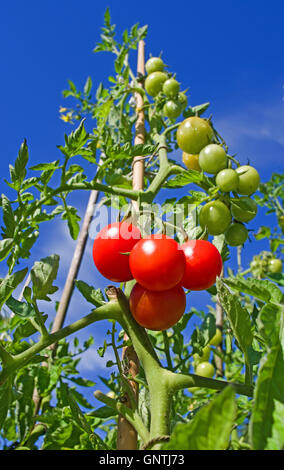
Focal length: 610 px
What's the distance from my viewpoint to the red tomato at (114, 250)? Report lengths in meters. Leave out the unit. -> 0.617
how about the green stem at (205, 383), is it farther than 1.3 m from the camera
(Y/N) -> N.
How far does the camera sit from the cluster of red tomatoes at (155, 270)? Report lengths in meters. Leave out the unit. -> 0.562
